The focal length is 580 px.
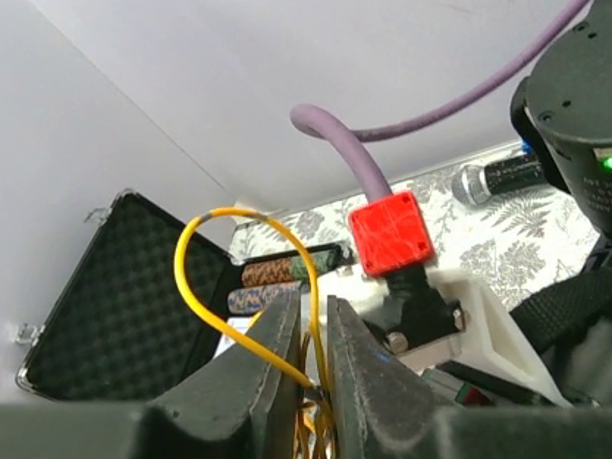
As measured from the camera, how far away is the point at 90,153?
2.805 feet

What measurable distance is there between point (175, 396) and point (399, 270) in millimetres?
81

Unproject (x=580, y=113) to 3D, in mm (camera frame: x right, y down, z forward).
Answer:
(75, -31, 155)

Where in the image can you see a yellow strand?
[181, 274]

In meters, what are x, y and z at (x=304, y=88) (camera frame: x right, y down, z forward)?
(-0.002, -0.198, 0.816)

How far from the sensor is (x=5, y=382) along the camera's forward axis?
0.69 m

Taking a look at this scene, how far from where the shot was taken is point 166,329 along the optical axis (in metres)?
0.82

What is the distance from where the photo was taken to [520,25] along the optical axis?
667 mm

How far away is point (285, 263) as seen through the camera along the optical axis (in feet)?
2.70

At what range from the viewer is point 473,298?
0.526 ft

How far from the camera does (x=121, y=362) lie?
762 mm

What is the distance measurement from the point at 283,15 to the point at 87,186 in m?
0.37

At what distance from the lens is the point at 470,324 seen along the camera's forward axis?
16.1cm

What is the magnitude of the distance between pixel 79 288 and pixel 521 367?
26.69 inches

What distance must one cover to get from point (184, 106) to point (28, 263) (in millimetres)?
334

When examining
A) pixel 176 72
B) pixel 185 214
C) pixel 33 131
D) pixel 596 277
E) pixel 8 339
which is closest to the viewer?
pixel 596 277

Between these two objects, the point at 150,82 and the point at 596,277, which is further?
the point at 150,82

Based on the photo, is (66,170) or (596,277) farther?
(66,170)
